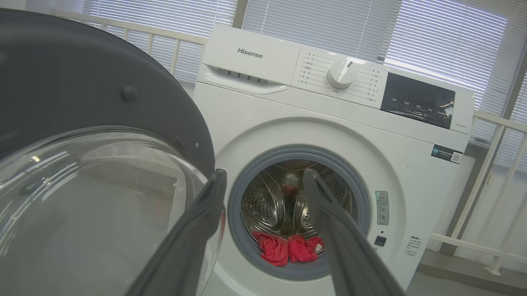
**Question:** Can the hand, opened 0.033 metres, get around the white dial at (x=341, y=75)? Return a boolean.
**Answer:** False

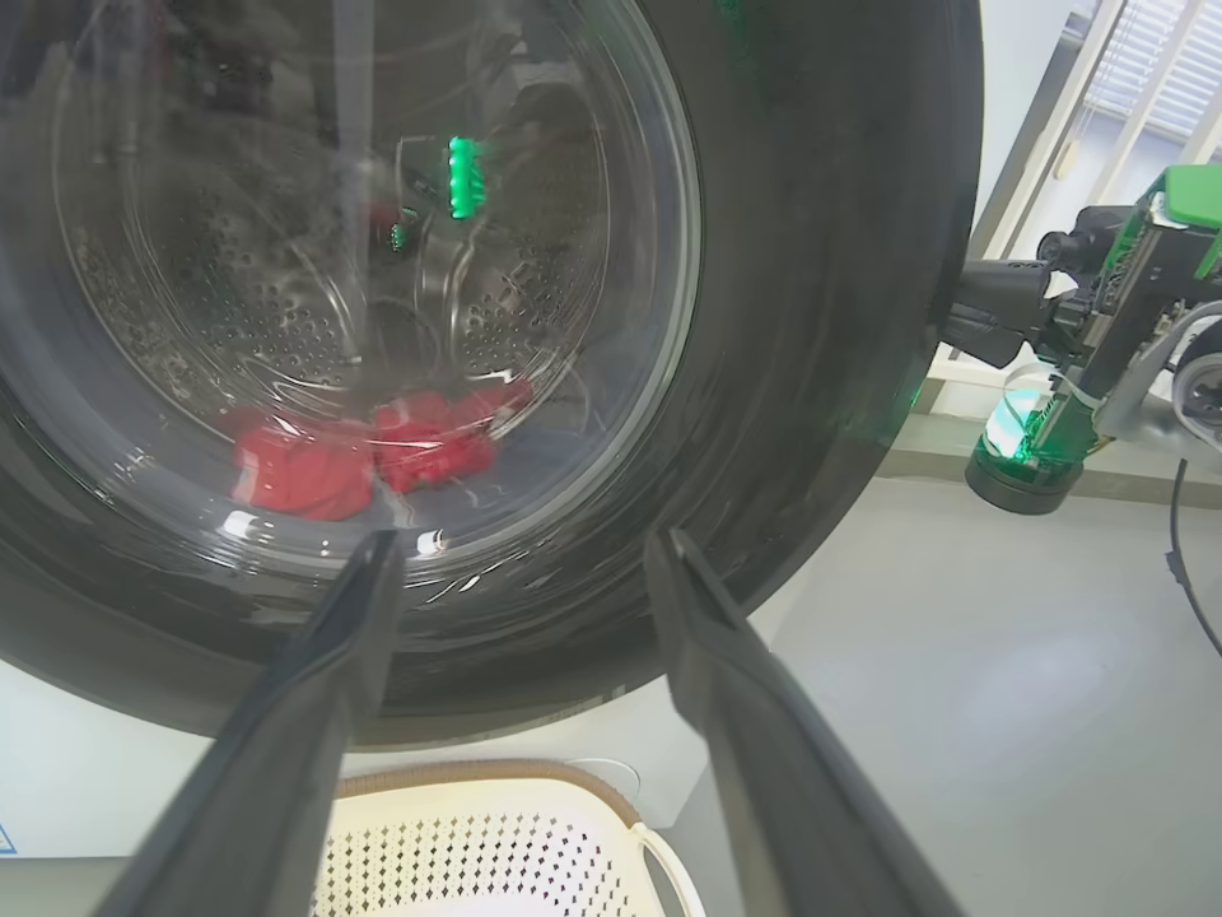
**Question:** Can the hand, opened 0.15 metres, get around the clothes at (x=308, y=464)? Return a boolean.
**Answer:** True

